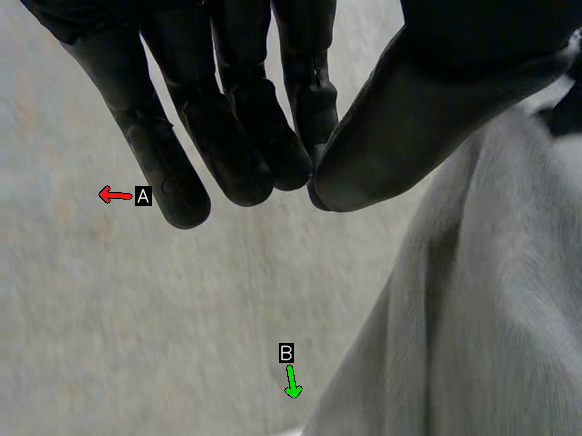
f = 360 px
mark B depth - 671 mm
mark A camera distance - 584 mm
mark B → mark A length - 498 mm
